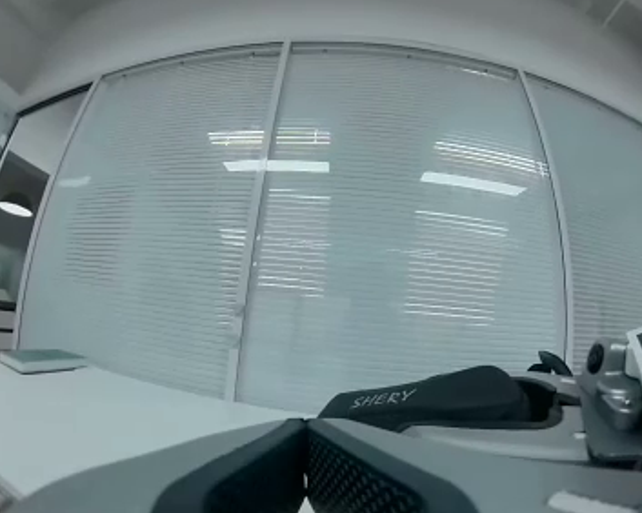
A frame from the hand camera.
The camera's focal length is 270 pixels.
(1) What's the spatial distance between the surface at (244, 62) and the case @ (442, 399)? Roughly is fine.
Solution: 148 cm
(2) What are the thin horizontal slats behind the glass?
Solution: Window blinds
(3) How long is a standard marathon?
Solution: A standard marathon is about 42.2 kilometres long.
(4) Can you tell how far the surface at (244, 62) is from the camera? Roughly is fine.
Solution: 115 cm
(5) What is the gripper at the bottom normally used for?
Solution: Grasping objects
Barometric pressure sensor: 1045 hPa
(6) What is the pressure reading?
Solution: 1045 hPa
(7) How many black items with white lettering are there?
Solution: One
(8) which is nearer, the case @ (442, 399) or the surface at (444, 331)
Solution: the case @ (442, 399)
